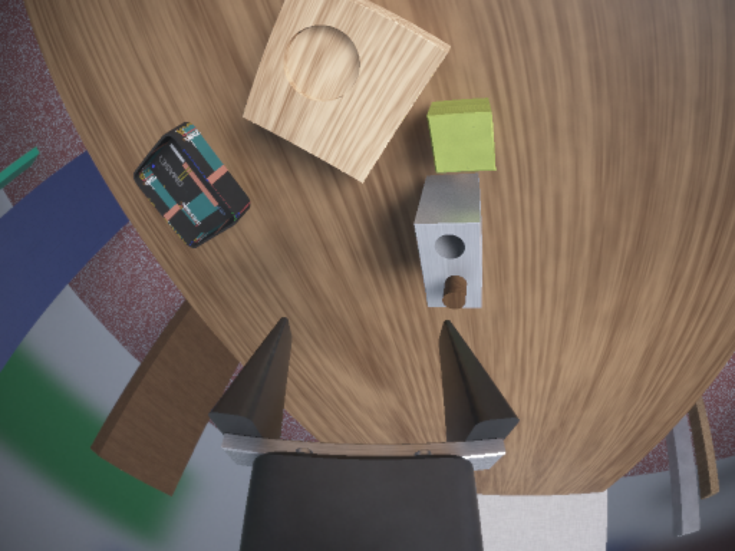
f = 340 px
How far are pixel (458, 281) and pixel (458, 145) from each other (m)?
0.073
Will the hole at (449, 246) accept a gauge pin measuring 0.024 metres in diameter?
no
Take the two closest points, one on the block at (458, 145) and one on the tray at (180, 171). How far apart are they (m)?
0.156
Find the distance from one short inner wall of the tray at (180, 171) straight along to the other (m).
0.088
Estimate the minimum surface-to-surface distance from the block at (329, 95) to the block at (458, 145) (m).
0.009
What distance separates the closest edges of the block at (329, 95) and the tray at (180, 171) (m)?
0.072
